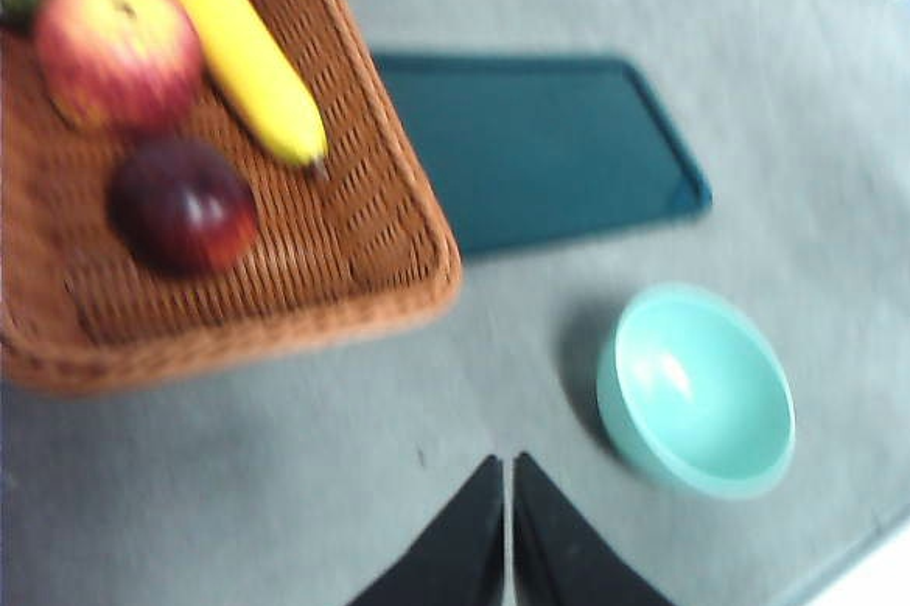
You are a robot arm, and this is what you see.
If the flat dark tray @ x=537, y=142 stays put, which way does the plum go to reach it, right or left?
right
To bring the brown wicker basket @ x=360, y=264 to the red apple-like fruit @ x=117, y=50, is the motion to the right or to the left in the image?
left
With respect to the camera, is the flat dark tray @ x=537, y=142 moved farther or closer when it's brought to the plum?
closer
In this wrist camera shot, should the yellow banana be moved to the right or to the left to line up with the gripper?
right
